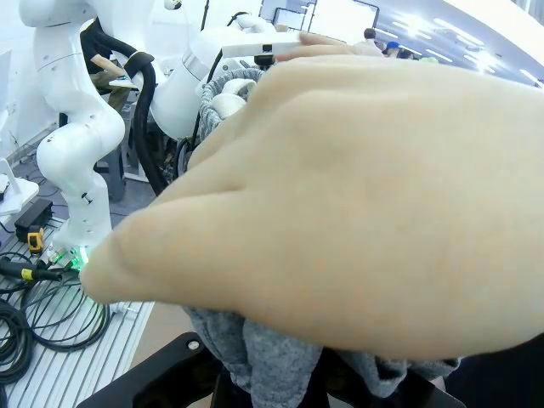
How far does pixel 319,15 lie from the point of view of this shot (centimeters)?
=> 370.1 cm
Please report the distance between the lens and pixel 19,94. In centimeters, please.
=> 200.2 cm
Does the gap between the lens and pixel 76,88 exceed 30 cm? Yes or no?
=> Yes
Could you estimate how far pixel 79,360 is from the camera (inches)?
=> 20.0 in
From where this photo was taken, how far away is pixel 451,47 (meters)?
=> 4.351 m
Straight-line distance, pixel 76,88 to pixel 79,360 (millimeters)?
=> 560 mm
